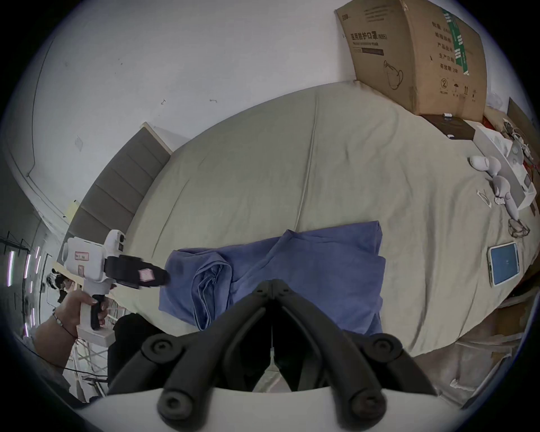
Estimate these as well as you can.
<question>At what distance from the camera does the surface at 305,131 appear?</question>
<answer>About 45.8 cm</answer>
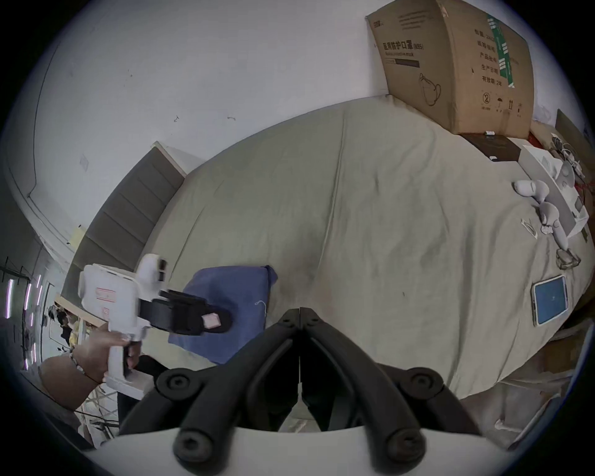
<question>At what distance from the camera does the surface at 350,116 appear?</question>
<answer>About 60.2 cm</answer>
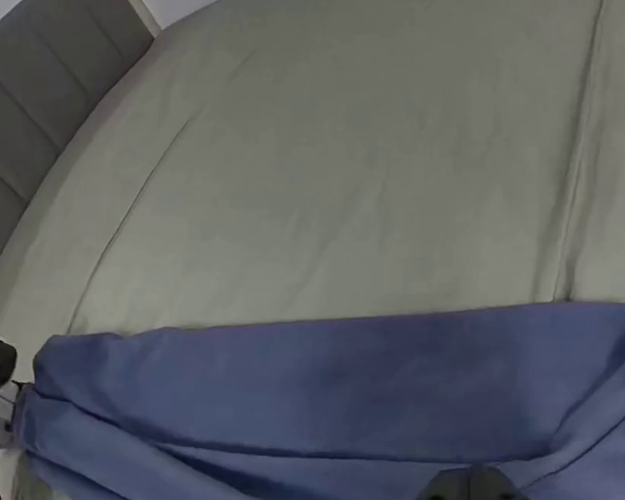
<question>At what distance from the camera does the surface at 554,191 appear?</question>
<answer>About 25.4 cm</answer>
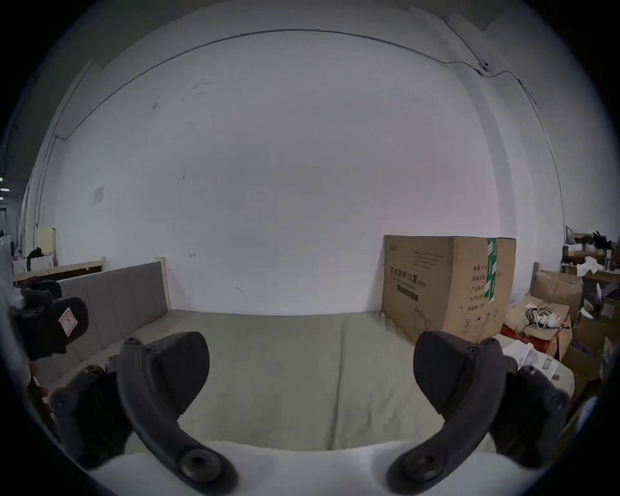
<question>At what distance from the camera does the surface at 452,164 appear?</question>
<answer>About 108.4 cm</answer>
